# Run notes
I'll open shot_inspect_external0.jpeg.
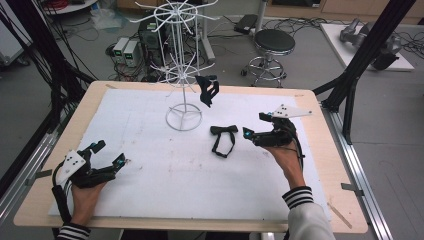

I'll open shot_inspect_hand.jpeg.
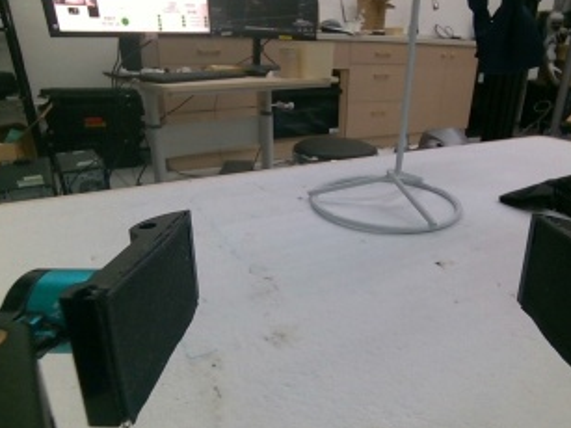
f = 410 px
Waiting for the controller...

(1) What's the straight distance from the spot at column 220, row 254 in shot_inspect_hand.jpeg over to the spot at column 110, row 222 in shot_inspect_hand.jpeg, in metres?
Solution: Around 0.11 m
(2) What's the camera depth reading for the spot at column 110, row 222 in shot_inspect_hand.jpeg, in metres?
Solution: Around 0.34 m
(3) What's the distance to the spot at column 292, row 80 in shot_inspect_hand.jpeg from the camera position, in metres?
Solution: Around 1.61 m
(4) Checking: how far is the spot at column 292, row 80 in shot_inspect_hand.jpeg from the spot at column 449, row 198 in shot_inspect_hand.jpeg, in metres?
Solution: Around 1.34 m
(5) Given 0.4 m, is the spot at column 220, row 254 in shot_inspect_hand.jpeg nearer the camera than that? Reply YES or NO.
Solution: YES
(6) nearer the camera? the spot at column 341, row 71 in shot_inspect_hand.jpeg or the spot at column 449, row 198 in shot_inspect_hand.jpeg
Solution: The spot at column 449, row 198 in shot_inspect_hand.jpeg
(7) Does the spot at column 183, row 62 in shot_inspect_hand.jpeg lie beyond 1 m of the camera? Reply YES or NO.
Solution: YES
